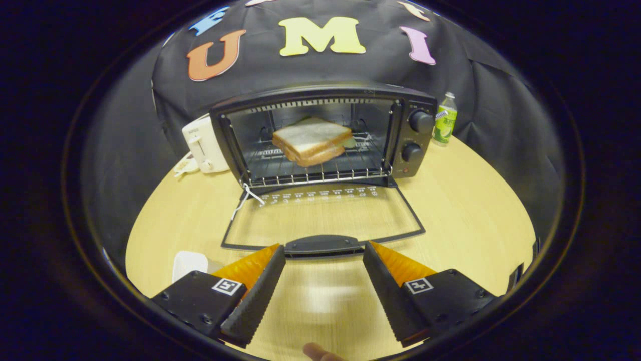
point (194, 136) depth estimate = 25.9 cm.
lens-to-toaster oven door located at (323, 218) distance = 23.6 cm.
point (327, 187) depth from viewpoint = 28.7 cm.
point (229, 276) depth estimate = 8.0 cm.
point (301, 182) vs point (357, 260) nearer = Point (357, 260).
depth at point (395, 295) = 6.6 cm.
